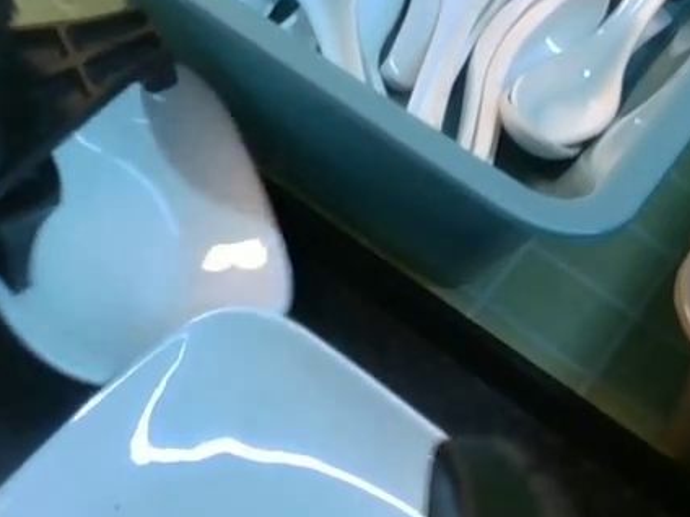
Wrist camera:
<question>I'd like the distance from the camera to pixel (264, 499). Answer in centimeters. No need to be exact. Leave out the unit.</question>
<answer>47</answer>
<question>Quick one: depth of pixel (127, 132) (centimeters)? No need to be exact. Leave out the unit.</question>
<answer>53</answer>
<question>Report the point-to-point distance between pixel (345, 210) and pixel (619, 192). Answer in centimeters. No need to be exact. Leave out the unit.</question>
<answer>10</answer>
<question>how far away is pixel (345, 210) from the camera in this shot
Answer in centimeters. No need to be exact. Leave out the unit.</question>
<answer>54</answer>
